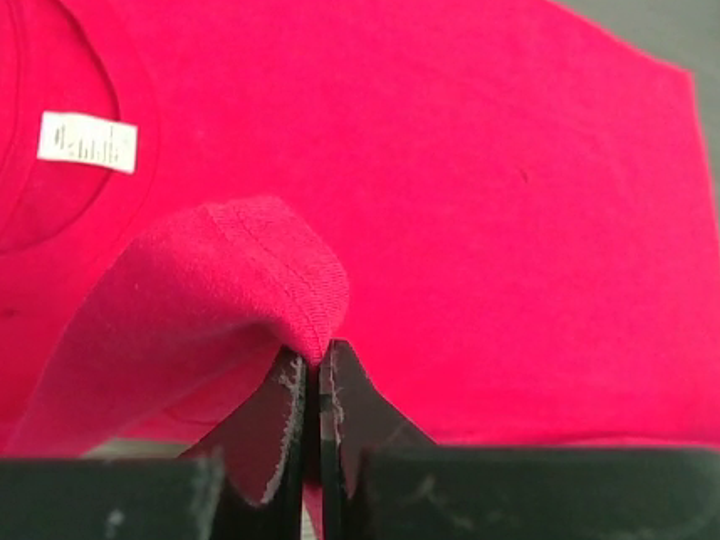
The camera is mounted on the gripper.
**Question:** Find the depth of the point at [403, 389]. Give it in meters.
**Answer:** 0.387

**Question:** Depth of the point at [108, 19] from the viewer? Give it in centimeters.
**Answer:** 32.5

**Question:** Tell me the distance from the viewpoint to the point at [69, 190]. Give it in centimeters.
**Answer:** 29.7

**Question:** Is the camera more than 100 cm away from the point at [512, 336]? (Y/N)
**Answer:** N

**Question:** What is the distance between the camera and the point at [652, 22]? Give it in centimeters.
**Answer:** 67.8

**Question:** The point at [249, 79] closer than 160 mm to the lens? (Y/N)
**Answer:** N

